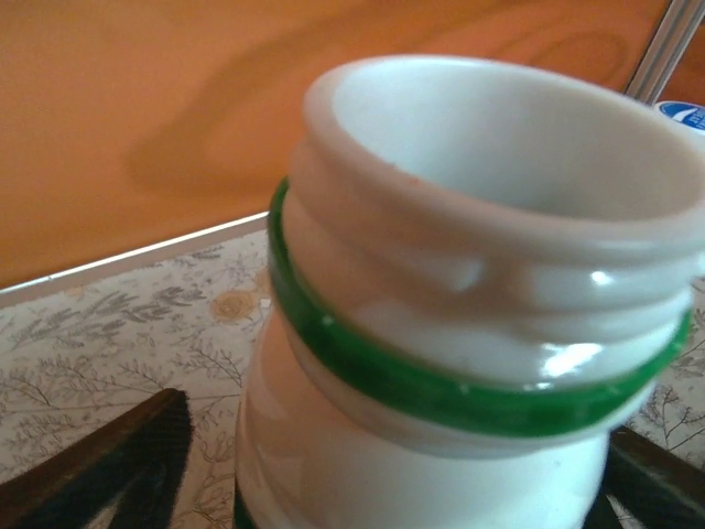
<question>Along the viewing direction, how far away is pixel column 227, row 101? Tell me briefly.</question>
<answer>Around 320 millimetres.</answer>
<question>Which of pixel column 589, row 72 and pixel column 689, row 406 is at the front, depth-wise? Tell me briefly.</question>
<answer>That would be pixel column 689, row 406.</answer>
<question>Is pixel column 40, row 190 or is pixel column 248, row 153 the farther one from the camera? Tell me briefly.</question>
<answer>It would be pixel column 248, row 153.</answer>
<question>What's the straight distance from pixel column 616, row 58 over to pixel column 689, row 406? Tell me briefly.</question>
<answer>Estimated: 531 millimetres.</answer>
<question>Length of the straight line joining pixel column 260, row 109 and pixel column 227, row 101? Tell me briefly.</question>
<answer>Looks like 29 millimetres.</answer>
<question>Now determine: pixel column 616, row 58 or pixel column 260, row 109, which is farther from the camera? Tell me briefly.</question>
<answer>Pixel column 616, row 58, by depth.</answer>
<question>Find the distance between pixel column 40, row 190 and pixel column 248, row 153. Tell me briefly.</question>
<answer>They're about 147 millimetres apart.</answer>
